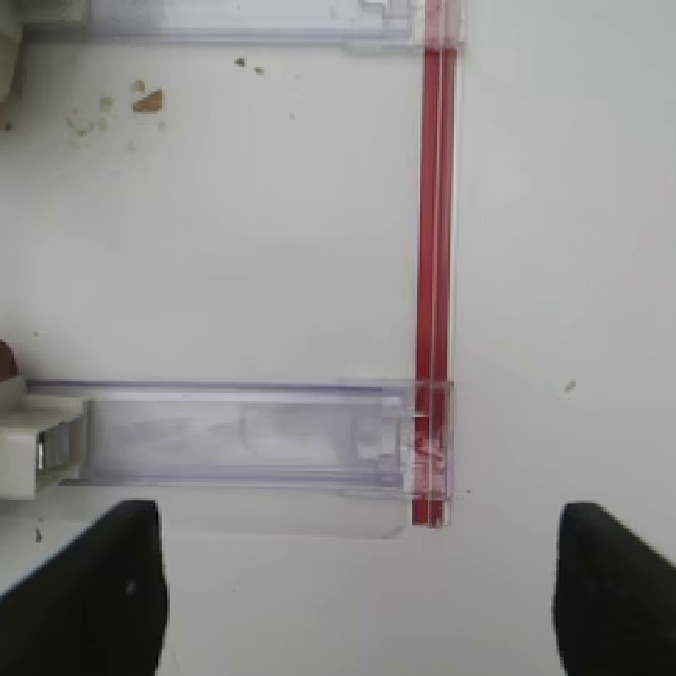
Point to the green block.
I don't see any green block in this image.
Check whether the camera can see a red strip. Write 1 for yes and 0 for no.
1
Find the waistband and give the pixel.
I can't find the waistband in this picture.
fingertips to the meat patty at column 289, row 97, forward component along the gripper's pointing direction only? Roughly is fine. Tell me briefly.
No meat patty in view, so I can't say.
